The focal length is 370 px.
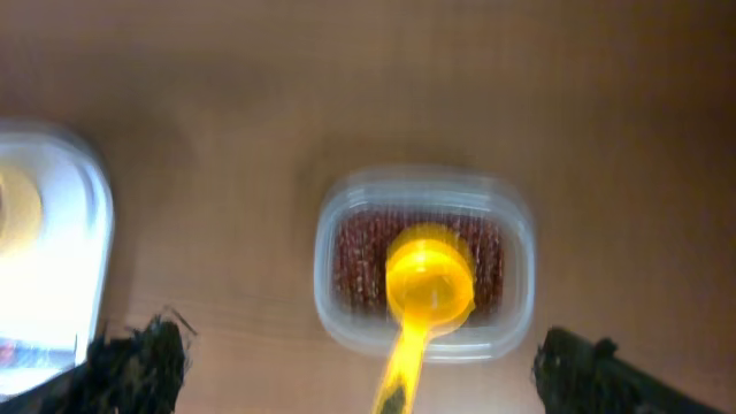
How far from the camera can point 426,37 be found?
382mm

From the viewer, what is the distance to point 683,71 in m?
0.380

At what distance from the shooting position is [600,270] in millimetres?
344

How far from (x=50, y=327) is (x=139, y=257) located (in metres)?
0.085

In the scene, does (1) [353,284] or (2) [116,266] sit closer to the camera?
(1) [353,284]

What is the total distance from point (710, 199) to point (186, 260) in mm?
501

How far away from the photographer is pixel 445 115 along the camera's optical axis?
36.8cm

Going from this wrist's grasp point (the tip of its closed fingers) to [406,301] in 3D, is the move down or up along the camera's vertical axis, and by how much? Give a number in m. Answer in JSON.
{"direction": "down", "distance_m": 0.035}

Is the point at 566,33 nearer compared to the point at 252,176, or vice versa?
the point at 252,176

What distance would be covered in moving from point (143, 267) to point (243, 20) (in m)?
0.264

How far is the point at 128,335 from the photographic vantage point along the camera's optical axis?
33.0 cm

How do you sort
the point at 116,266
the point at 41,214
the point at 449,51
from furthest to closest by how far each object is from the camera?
1. the point at 449,51
2. the point at 116,266
3. the point at 41,214

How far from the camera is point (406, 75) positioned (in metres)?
0.375

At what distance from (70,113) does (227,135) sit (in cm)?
15.8

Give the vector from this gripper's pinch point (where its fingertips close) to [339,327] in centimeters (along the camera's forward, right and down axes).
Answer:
(16.9, -1.7, 5.1)

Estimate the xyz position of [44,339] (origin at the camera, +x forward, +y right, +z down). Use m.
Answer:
(0.310, -0.268, 0.112)

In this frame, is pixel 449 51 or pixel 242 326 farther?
pixel 449 51

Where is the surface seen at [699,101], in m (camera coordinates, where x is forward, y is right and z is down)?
(0.375, 0.339, -0.106)

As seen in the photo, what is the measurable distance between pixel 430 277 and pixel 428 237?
0.034 m

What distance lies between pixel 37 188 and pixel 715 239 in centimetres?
60.5

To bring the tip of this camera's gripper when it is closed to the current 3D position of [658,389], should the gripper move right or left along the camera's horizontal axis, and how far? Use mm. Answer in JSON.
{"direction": "right", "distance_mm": 50}

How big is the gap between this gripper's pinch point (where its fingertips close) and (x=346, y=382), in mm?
260

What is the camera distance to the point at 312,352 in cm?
32.9

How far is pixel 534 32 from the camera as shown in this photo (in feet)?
1.263

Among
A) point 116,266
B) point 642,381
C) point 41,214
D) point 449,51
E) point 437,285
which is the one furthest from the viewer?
point 449,51

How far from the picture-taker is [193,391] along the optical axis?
323 mm

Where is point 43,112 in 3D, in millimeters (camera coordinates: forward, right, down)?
(364, -317, -93)
